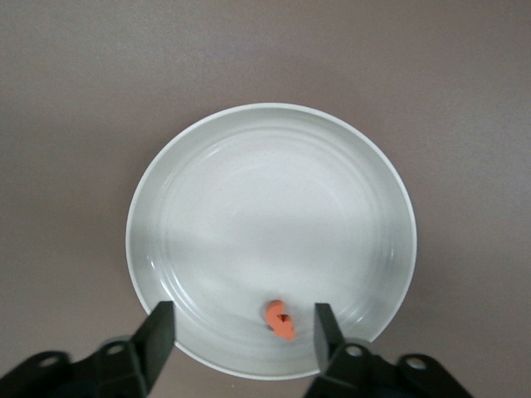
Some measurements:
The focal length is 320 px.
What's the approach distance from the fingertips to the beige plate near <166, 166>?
Estimated 6.2cm.
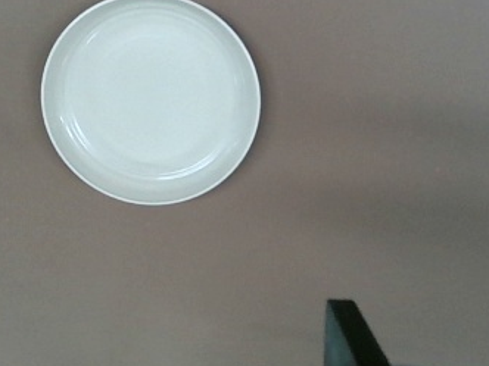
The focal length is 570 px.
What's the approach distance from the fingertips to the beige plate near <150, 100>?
Estimated 37.7cm.
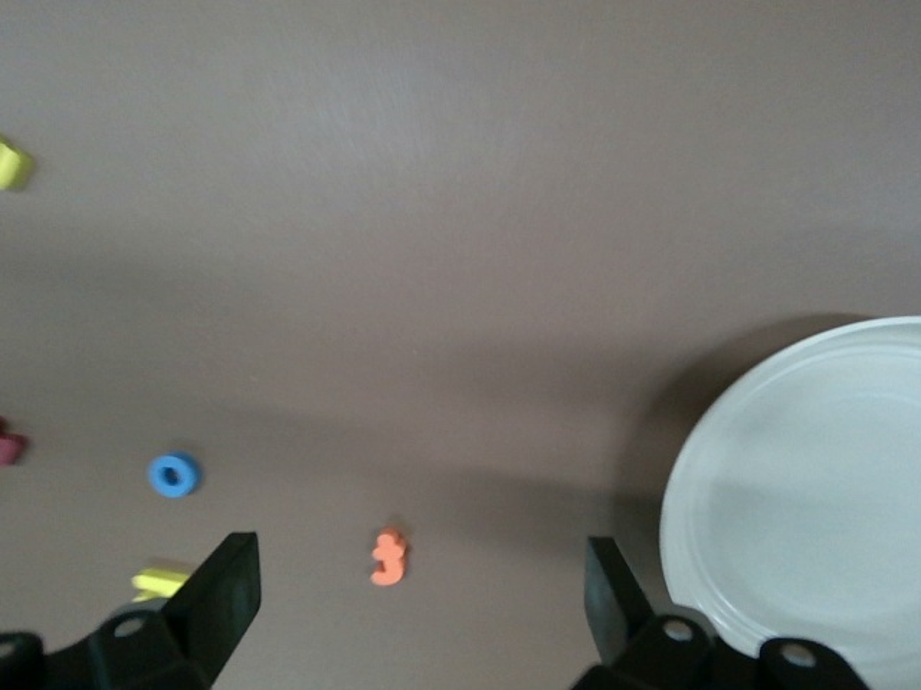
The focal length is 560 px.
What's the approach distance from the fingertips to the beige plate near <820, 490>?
Estimated 10.3cm.
